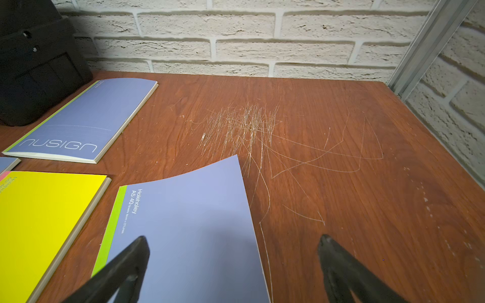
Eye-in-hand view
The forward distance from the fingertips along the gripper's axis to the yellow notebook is 3.1 inches.
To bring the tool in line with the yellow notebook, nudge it left.
